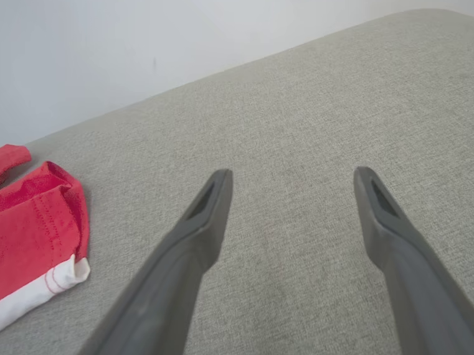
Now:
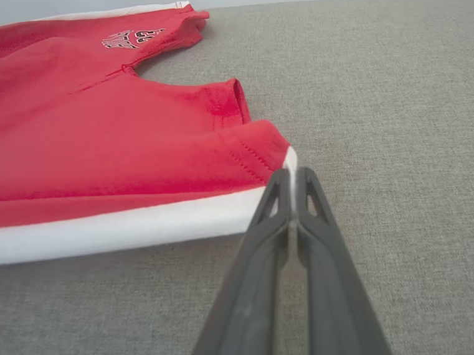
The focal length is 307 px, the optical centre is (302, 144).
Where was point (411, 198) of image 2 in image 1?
hidden
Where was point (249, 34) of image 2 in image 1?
[199, 115]
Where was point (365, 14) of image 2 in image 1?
[304, 65]
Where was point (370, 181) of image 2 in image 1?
[352, 241]
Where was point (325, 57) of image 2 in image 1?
[277, 120]
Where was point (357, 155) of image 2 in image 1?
[331, 216]
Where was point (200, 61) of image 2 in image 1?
[157, 158]
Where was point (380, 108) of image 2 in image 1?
[341, 160]
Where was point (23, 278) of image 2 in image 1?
out of view
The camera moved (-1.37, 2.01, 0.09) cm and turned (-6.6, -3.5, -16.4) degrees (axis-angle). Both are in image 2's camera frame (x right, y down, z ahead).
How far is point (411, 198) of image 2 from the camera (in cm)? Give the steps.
Match in image 1: hidden, so can't triangulate
Depth: about 16.0 cm
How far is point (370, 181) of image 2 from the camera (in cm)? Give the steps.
Match in image 1: (352, 241)
Lens distortion: small
Without the rotation = (352, 241) rotated by (6.6, 3.5, 16.4) degrees = (345, 217)
Disparity in y = 217 - 181 = 36 px
Pixels from centre = 217 - 144 = 73 px
Depth = (focal length * move down - pixels from centre * move ahead) / disparity = (307 * 2.01 - 73 * 0.09) / 36 = (617.07 - 6.57) / 36 = 610.5 / 36 = 17.0 cm
